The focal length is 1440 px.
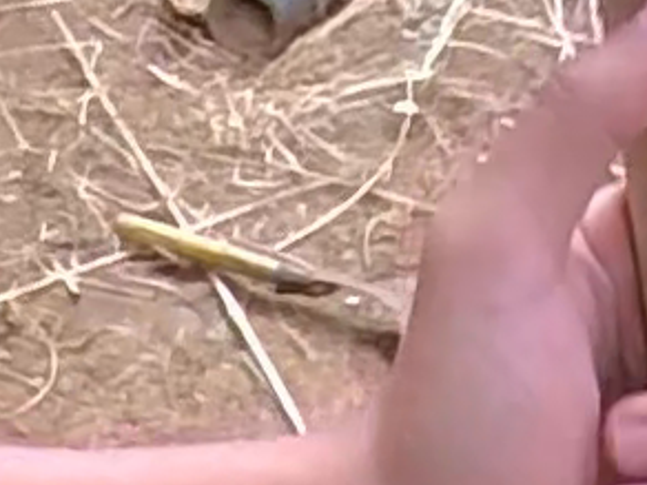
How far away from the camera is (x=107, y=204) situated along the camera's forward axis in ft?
4.239

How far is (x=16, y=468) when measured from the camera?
0.284 metres

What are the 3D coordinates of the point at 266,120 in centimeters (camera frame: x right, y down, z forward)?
(-5.7, -12.2, 143.3)

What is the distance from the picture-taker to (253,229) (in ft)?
4.261

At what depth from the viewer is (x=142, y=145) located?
1415mm

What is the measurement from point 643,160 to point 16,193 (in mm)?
1101

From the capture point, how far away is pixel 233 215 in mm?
1312

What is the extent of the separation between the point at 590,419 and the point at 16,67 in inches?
53.15

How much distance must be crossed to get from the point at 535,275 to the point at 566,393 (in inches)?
0.92

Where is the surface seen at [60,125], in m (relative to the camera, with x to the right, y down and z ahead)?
(-0.270, -0.121, 1.465)

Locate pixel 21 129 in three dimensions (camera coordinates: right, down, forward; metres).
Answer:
(-0.310, -0.116, 1.458)

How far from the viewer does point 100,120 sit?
4.802 ft

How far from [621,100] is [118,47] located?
1.420m

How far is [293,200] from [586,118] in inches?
43.08

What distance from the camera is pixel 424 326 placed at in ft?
0.881

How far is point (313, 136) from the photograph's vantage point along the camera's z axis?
1426 millimetres

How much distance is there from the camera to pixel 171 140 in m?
1.424
